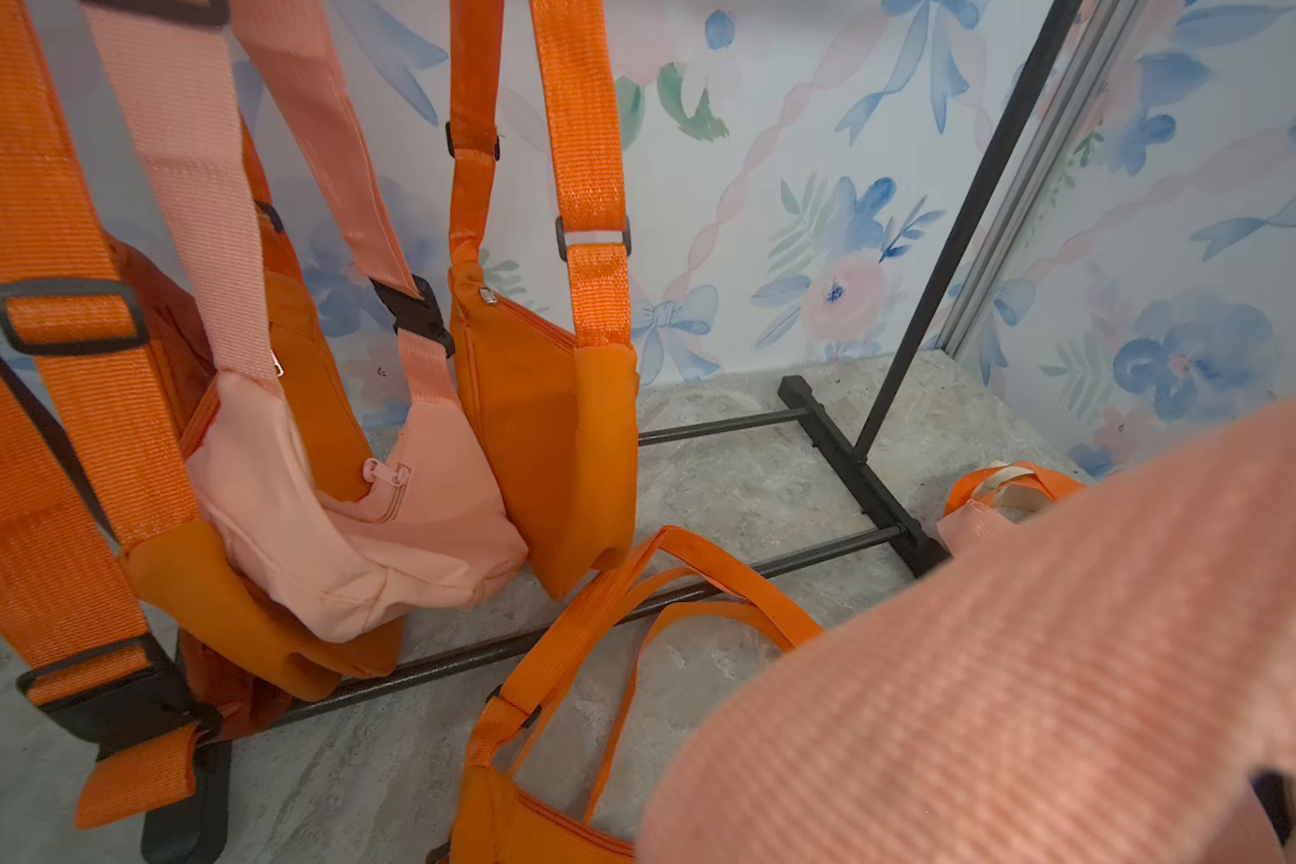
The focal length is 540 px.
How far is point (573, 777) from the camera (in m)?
0.355
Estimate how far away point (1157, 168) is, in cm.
61.1
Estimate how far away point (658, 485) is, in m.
0.548
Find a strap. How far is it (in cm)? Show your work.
Pixel: (575, 145)
Edges: (555, 175), (622, 167)
Size in the image = √((622 - 555)² + (175 - 167)²) = 67 px
Physical size ≈ 2.6 cm
Depth = focal length · physical size / size in the image = 540 · 2.6 / 67 = 21.0 cm
